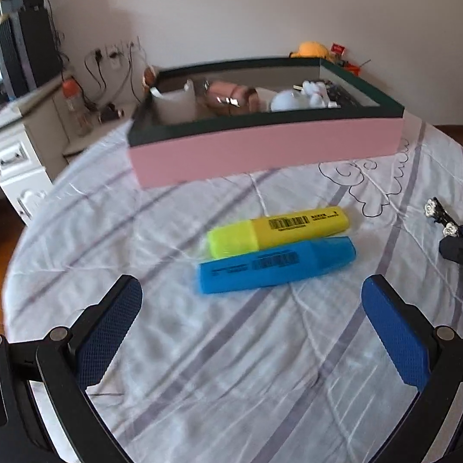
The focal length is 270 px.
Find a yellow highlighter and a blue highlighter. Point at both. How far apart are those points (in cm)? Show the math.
Yellow highlighter: pixel (264, 232), depth ~ 17.7 cm
Blue highlighter: pixel (311, 258), depth ~ 15.9 cm
Offset in the image plane ~ 3.2 cm
Depth offset = 17.7 - 15.9 = 1.8 cm
Straight-line distance = sqrt(offset in the image plane**2 + depth offset**2) = sqrt(3.2**2 + 1.8**2) = 3.7 cm
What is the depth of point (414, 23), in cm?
115.7
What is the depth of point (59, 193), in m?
0.242
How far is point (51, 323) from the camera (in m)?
0.133
